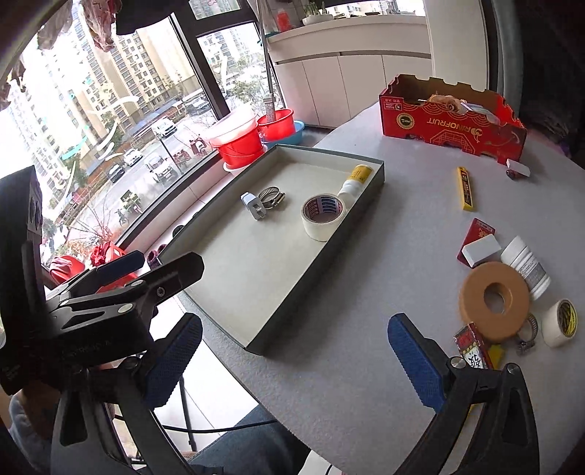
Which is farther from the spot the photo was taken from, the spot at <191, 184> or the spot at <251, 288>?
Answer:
the spot at <191, 184>
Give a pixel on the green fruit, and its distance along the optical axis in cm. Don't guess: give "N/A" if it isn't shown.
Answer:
N/A
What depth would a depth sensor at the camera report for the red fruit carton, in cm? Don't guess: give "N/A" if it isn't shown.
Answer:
approx. 26.9 centimeters
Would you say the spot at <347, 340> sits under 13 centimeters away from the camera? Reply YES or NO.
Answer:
NO
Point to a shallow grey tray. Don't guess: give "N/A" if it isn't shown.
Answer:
<329, 252>
